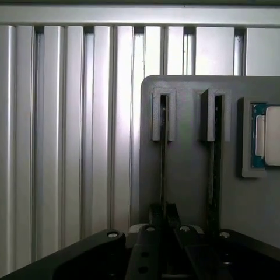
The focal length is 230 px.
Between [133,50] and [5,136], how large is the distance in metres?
0.125

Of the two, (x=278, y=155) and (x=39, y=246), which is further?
(x=39, y=246)

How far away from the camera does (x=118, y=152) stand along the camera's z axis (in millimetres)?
184

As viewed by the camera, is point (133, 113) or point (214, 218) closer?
point (214, 218)

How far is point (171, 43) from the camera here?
18.1 cm

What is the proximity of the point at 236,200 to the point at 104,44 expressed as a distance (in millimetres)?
158

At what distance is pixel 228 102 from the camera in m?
0.147

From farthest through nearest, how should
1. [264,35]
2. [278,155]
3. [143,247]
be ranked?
1. [264,35]
2. [278,155]
3. [143,247]

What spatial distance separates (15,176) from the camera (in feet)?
0.613

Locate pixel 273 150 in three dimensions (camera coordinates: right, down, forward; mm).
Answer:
(92, 7, 156)

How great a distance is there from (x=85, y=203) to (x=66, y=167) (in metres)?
0.033

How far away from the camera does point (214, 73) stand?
17.8cm

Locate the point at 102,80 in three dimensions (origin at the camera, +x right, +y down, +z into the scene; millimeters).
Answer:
(-30, -48, 184)

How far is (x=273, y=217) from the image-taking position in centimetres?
16.9

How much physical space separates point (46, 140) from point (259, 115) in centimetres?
16.2

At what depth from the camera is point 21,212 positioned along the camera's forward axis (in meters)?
0.186

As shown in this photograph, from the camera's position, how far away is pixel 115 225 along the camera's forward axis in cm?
18.4
